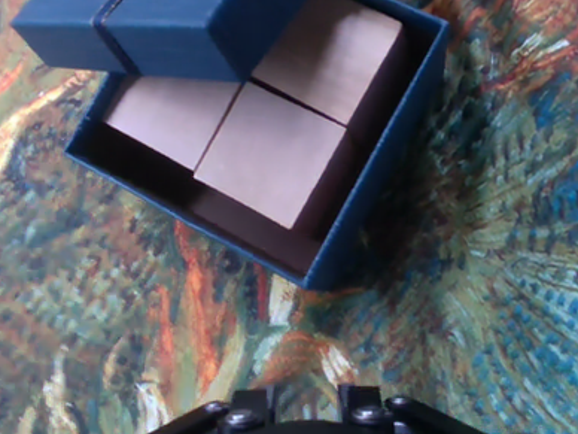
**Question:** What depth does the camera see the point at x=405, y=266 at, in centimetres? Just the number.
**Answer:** 37.8

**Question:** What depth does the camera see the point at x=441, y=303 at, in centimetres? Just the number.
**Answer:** 37.2

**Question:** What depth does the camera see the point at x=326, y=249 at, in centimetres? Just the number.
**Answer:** 32.2

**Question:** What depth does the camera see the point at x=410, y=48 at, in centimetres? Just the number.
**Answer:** 35.5

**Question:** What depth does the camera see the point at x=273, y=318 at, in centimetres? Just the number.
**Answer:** 39.1

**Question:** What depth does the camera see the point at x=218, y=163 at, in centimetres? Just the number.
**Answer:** 34.5

